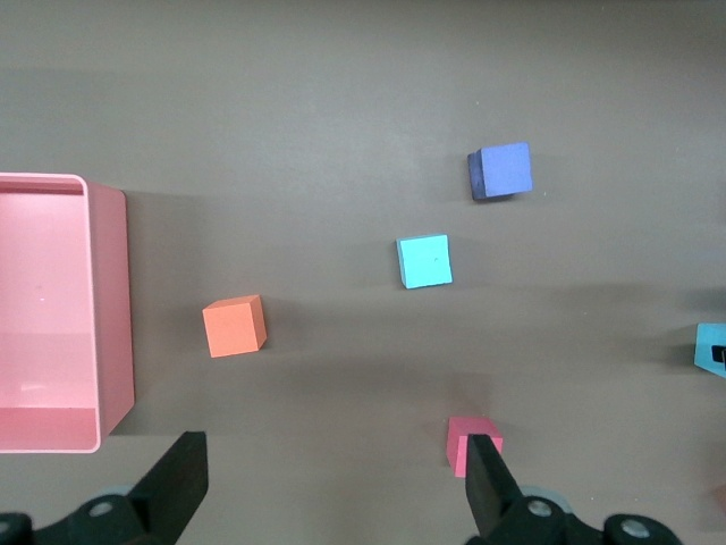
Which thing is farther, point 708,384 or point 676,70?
point 708,384

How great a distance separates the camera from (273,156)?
57.8cm

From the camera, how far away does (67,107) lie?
0.561 meters

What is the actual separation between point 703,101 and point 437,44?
368 millimetres

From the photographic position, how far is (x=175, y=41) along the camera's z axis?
556 millimetres

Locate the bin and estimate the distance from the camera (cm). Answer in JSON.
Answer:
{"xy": [109, 328], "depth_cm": 53.3}

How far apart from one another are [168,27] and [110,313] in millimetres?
367

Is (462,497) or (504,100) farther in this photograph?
(462,497)

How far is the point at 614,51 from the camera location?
575 millimetres

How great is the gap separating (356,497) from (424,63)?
0.614 m

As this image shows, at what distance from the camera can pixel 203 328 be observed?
1.982ft

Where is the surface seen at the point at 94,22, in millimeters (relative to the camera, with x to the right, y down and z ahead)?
(-343, -322, 550)

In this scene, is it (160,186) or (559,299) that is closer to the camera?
(160,186)

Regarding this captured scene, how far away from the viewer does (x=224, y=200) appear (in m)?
0.583

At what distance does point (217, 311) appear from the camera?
540 millimetres

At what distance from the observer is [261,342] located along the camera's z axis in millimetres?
574

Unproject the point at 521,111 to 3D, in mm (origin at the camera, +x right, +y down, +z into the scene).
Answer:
(205, -220, 581)

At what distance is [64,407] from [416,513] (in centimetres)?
52.6
